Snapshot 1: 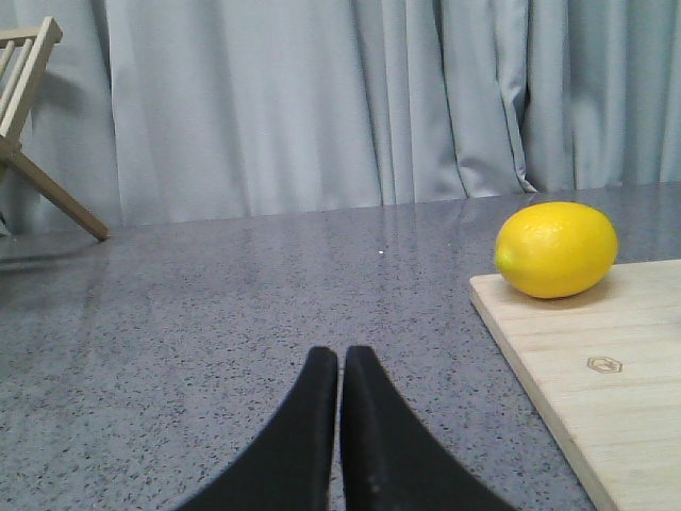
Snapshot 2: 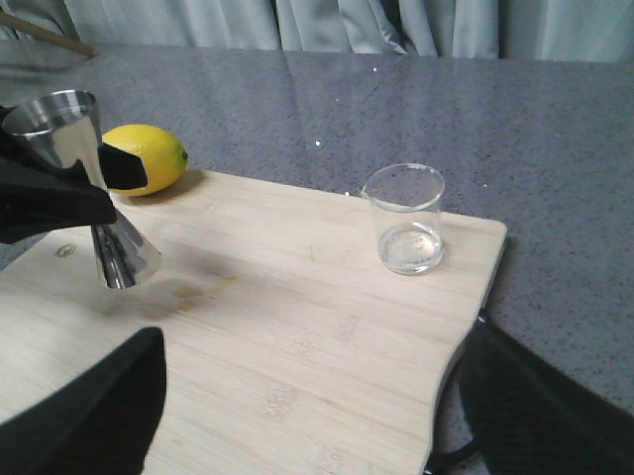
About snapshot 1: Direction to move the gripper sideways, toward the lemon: right.
